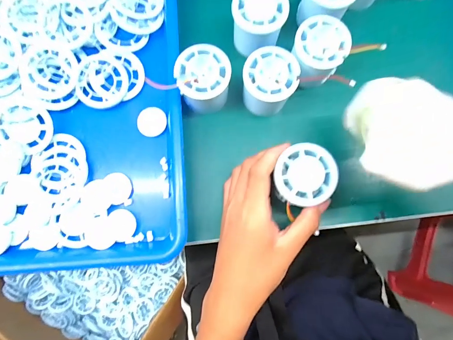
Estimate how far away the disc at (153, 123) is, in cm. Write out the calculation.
Edge pixels: (136, 122), (167, 122)
Physical size ≈ 3.4 cm
Size in pixels = 167 - 136 = 31 px
Focal length ≈ 280 px
Distance = focal length * physical size / size in pixels = 280 * 3.4 / 31 = 30.7 cm
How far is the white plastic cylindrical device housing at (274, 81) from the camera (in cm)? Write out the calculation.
Edge pixels: (271, 45), (271, 115)
Physical size ≈ 7.7 cm
Size in pixels = 115 - 45 = 70 px
Distance = focal length * physical size / size in pixels = 280 * 7.7 / 70 = 30.8 cm
